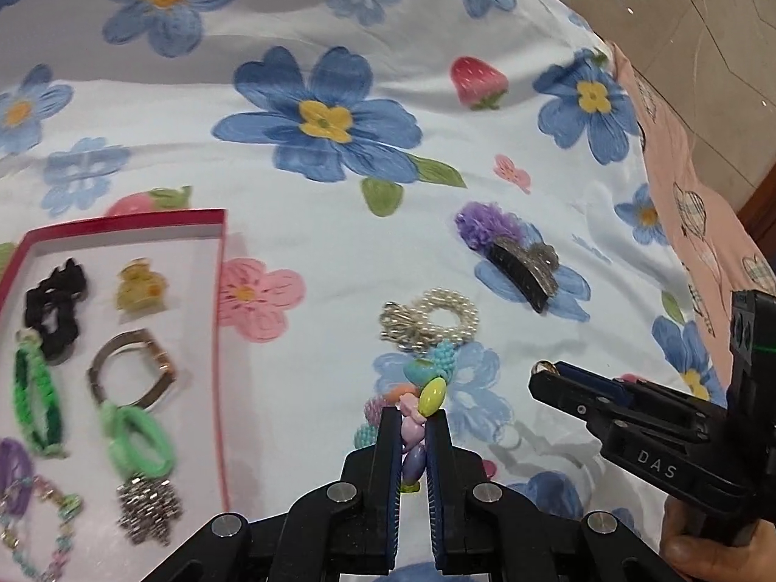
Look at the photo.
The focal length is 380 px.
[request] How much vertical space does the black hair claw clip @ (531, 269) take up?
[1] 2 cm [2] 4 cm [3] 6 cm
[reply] [2]
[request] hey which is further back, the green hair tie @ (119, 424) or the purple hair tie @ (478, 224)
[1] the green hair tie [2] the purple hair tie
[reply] [2]
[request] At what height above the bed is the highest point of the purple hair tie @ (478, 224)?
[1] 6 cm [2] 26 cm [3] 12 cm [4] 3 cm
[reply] [4]
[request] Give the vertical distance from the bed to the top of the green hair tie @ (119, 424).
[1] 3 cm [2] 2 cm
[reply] [2]
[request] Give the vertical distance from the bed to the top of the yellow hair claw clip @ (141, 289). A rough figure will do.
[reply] 2 cm
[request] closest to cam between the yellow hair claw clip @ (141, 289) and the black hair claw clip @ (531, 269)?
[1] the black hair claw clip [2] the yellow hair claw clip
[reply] [2]
